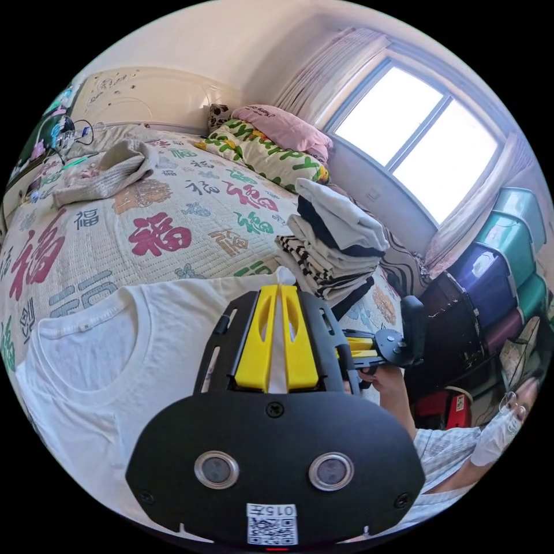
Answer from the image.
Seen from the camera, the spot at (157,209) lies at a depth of 27.2 centimetres.
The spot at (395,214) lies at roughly 100.3 centimetres from the camera.
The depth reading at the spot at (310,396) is 4.9 centimetres.
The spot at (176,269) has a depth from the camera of 22.5 centimetres.
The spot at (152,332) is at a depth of 15.6 centimetres.
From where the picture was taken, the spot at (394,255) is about 86.5 centimetres away.
